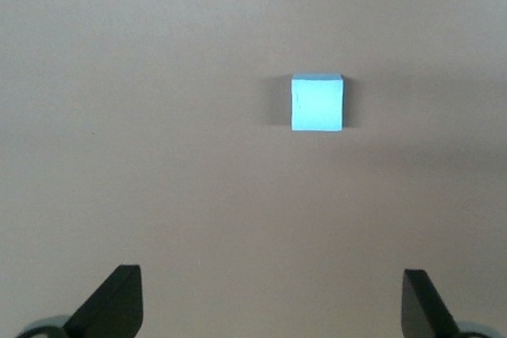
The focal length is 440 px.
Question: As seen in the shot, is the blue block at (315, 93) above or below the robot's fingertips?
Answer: above

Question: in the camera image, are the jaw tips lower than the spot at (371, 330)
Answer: no

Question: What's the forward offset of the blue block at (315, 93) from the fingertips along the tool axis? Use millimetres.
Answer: 364

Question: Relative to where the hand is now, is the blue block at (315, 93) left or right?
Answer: right

